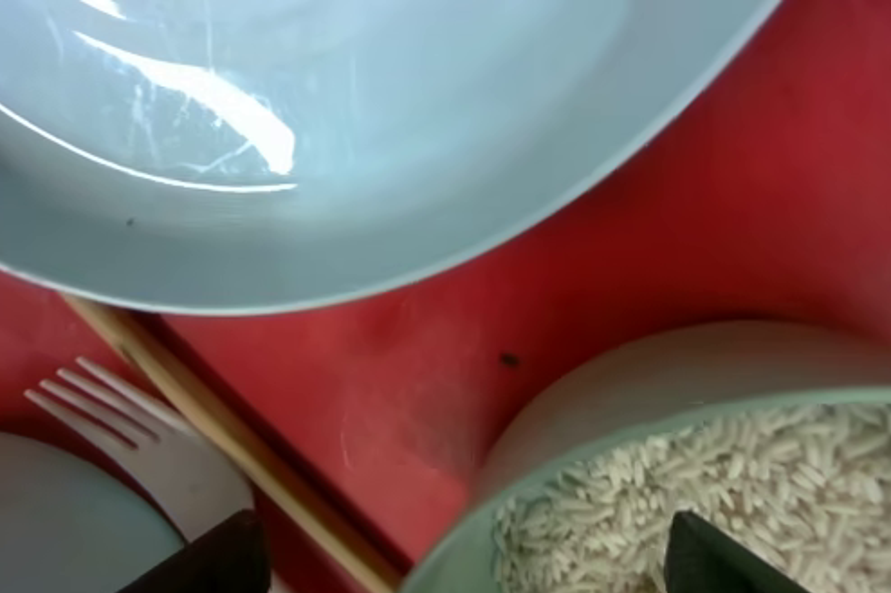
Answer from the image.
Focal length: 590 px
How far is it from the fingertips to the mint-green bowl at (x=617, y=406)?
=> About 34 millimetres.
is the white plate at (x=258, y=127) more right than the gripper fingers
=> No.
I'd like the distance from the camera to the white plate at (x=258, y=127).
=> About 96 millimetres.
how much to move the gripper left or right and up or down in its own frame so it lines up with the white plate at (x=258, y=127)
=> Left by 34 millimetres; up by 61 millimetres.
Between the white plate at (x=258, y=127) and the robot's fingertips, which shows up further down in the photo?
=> The robot's fingertips.
